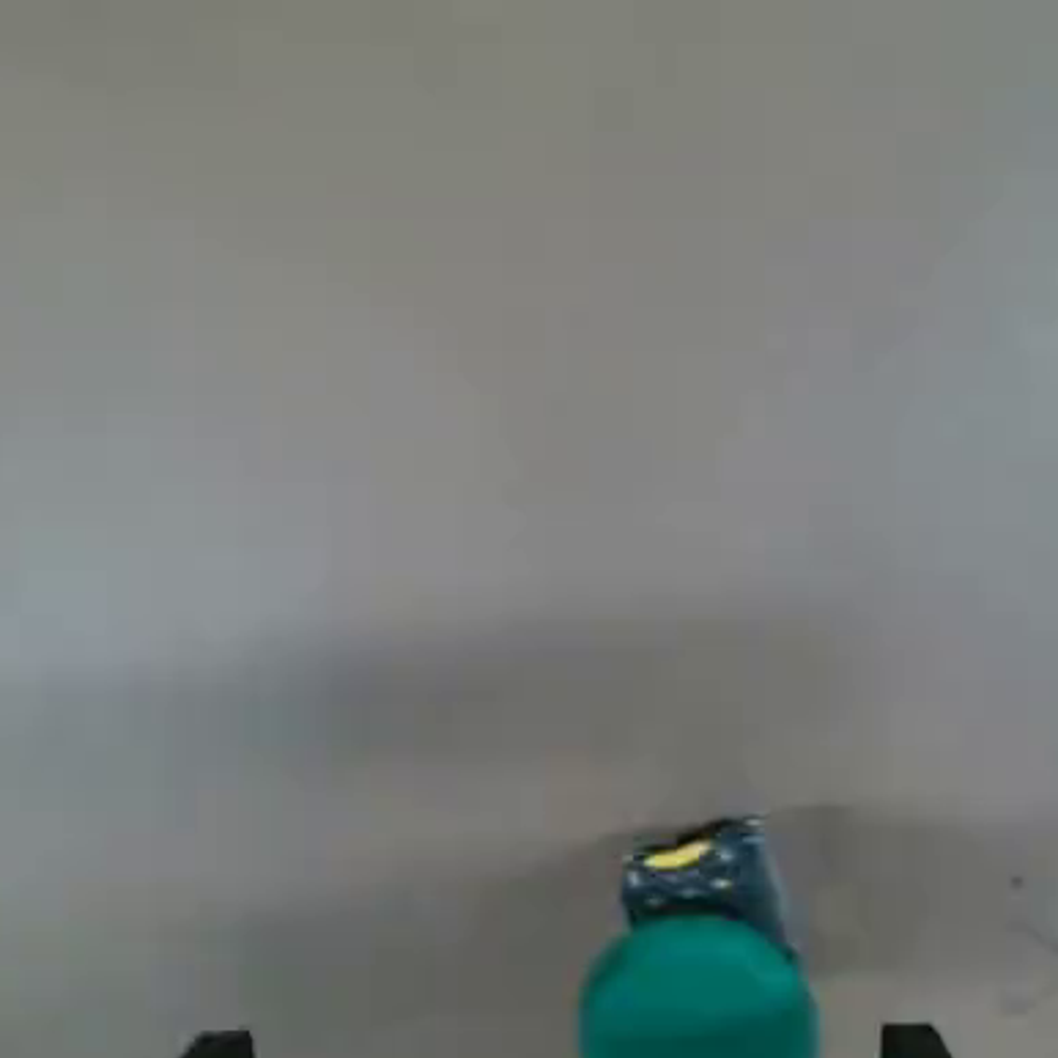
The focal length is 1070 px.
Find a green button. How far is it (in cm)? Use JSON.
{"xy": [697, 1012], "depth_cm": 17.0}
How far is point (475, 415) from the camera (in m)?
0.239
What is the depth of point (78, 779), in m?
0.260
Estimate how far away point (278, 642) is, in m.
0.250
